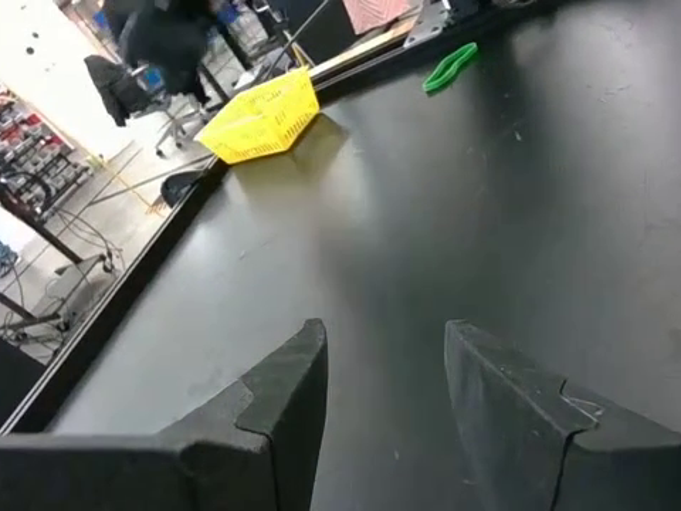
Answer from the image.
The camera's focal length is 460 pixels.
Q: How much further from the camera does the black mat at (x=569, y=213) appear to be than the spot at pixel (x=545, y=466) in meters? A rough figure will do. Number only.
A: 0.21
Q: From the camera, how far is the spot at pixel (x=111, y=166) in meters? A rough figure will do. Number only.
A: 4.28
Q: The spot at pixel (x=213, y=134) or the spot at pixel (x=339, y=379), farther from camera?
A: spot at pixel (x=213, y=134)
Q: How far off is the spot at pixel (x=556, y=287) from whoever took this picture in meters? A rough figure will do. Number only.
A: 0.24
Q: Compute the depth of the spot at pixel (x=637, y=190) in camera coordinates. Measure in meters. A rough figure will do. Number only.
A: 0.25
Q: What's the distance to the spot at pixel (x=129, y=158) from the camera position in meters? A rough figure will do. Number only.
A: 4.38
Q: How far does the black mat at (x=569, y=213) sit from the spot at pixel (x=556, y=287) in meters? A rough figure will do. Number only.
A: 0.06
